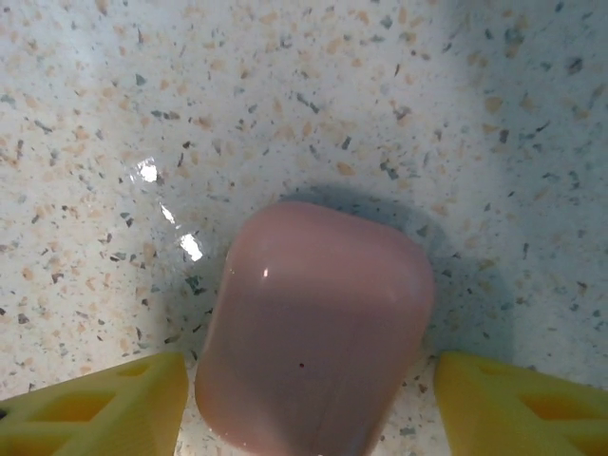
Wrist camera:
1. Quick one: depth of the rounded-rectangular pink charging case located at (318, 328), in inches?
2.9
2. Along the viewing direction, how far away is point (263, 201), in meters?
0.090
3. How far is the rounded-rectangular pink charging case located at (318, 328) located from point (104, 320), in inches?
2.5
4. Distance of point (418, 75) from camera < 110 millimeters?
Yes
